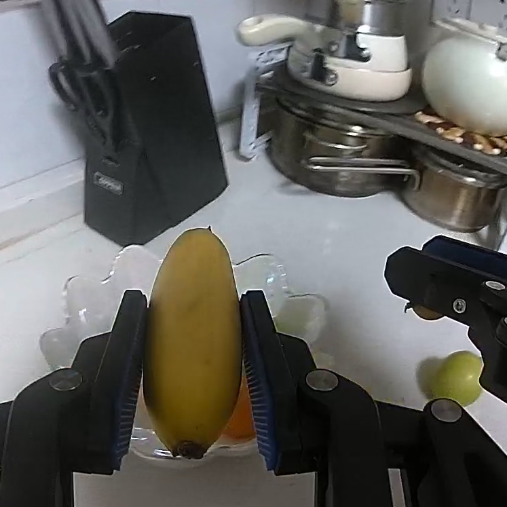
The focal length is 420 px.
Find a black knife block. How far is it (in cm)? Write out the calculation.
Pixel: (165, 168)
Opposite edges: (156, 13), (156, 236)
Span in pixels = 236 - 13 = 223 px
Real span: about 23.3 cm
Distance from the camera = focal length * real span / span in pixels = 420 * 23.3 / 223 = 43.9 cm
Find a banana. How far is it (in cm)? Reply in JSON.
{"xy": [195, 334], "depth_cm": 9.9}
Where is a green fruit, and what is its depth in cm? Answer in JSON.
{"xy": [455, 380], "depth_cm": 24.9}
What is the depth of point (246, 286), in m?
0.331
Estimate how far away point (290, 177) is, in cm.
57.4
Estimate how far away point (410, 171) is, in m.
0.482
